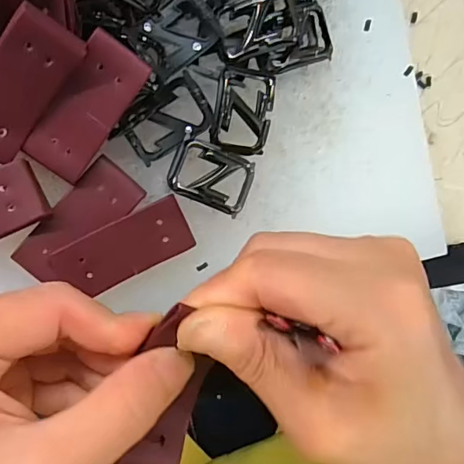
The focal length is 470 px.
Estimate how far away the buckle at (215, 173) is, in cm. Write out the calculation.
Edge pixels: (171, 162), (249, 192)
Real size ≈ 3.9 cm
Size in the image = √((249 - 171)² + (192 - 162)²) = 84 px
Distance from the camera = focal length × real size / size in the image = 470 × 3.9 / 84 = 21.8 cm
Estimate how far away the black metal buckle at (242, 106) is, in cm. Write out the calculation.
Edge pixels: (250, 70), (235, 153)
Real size ≈ 4.0 cm
Size in the image = √((250 - 235)² + (153 - 70)²) = 84 px
Distance from the camera = focal length × real size / size in the image = 470 × 4.0 / 84 = 22.4 cm
